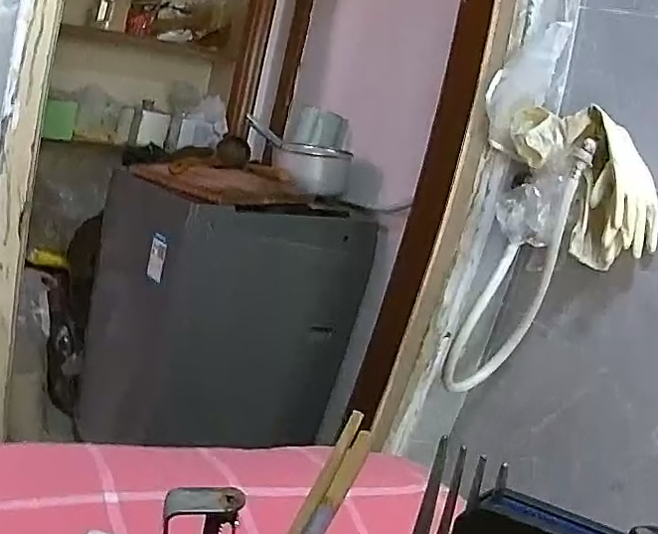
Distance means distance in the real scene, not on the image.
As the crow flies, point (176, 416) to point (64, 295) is 0.63 m.
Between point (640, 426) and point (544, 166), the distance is 0.41 m.
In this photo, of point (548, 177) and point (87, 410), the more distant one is point (87, 410).
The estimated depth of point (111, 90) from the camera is 1.95 m.
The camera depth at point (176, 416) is 1.30 m.
